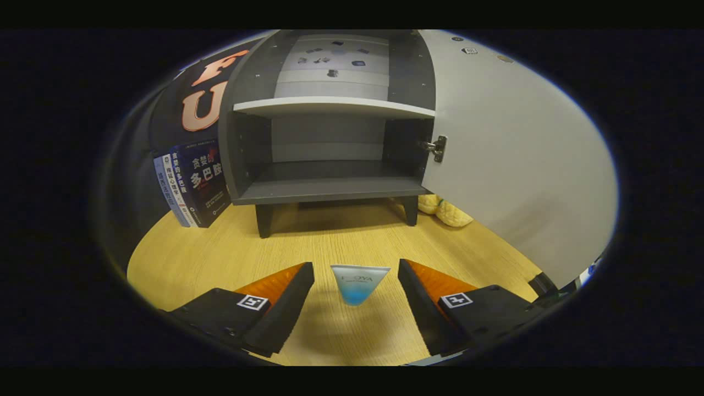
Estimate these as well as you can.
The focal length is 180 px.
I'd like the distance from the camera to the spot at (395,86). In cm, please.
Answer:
43
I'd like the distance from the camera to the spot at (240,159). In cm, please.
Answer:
28
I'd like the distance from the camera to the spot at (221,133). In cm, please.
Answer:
21
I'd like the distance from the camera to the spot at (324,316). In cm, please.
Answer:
21
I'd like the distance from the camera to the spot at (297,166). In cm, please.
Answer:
50
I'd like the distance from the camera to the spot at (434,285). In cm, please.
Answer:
10
